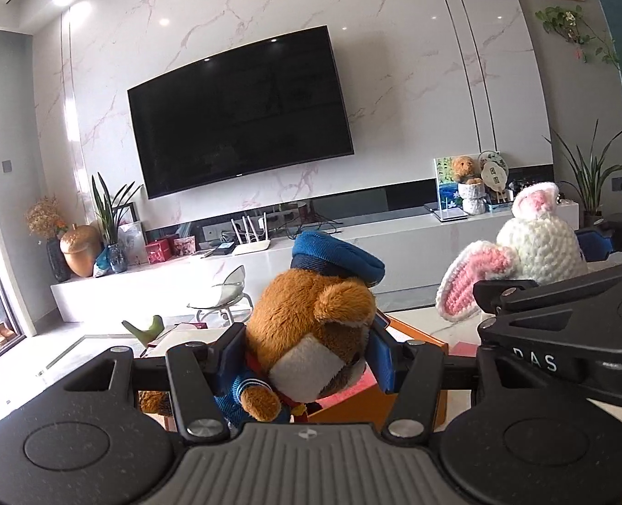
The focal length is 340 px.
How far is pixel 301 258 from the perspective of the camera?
5.74 inches

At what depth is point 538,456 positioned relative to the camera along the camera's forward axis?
0.145 ft

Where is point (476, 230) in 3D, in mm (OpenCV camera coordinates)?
(802, -104, 1521)

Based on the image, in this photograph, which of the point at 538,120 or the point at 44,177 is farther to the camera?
the point at 44,177

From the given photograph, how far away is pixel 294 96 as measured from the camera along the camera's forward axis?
1.581m

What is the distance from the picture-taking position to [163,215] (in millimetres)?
1995

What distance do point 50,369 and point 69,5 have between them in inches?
101.93

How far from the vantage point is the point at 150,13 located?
5.223 feet

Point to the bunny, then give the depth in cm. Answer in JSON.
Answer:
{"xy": [534, 253], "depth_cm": 13.0}

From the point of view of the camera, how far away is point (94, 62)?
1.720 meters

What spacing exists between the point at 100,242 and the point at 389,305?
6.154 ft

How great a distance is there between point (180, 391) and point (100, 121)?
2.412 meters

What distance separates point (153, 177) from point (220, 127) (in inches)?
20.11

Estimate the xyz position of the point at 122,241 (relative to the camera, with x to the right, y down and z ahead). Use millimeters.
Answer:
(-1228, -69, 2000)

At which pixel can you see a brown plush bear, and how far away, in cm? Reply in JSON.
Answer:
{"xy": [312, 331], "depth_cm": 12.2}

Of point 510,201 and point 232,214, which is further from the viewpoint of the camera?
point 232,214

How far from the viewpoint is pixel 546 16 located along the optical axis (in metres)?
1.317

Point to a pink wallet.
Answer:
[466, 347]

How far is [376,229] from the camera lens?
66.16 inches
